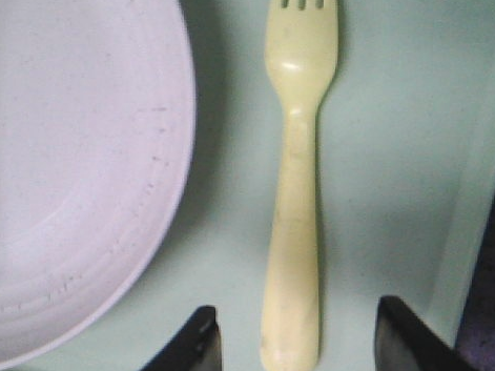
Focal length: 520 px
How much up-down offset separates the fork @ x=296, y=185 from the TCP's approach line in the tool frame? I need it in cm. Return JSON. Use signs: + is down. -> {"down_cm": -0.9}
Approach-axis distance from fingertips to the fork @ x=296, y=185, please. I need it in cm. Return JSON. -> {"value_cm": 8.2}
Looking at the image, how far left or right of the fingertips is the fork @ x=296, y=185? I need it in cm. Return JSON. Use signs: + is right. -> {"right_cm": -0.3}
